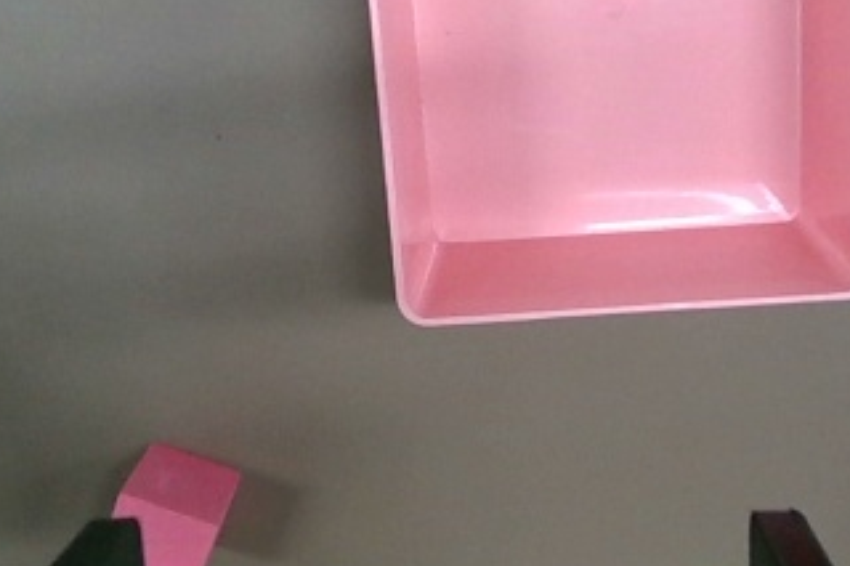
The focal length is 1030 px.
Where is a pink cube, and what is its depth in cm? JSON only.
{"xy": [176, 492], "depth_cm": 62.0}
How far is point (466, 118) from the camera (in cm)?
60.0
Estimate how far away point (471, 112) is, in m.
0.599
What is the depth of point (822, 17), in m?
0.550
